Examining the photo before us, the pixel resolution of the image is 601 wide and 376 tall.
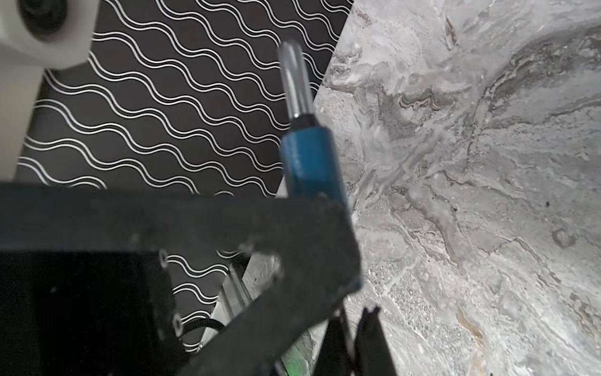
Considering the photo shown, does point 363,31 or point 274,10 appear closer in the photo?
point 363,31

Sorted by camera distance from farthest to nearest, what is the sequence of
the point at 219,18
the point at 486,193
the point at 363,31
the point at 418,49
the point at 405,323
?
the point at 219,18 > the point at 363,31 > the point at 418,49 > the point at 405,323 > the point at 486,193

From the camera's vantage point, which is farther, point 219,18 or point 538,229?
point 219,18

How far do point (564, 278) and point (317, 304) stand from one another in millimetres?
216

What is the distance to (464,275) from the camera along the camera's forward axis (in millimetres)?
270

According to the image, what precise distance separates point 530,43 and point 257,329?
31.7 centimetres

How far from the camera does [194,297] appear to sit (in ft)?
2.276

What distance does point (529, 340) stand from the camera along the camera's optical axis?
0.714ft

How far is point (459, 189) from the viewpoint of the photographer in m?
0.294

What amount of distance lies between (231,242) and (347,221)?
0.074 ft

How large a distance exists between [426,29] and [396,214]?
22.1 centimetres

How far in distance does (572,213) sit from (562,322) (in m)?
0.064

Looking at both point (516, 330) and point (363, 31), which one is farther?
point (363, 31)

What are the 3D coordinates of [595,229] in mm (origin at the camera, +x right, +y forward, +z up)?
(183, 195, -25)

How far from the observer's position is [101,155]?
1.911 feet

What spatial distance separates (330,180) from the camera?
77 millimetres

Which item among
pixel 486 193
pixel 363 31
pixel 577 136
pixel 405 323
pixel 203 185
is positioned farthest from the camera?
pixel 203 185

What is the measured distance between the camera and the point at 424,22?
1.319ft

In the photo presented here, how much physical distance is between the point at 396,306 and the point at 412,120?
0.598 ft

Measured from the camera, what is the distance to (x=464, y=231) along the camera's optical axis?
27.9 centimetres

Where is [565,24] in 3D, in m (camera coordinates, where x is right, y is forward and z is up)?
(0.215, 0.239, 0.123)

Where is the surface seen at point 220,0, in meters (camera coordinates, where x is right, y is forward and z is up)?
(-0.135, 0.589, 0.303)

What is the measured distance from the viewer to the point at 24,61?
0.107 meters
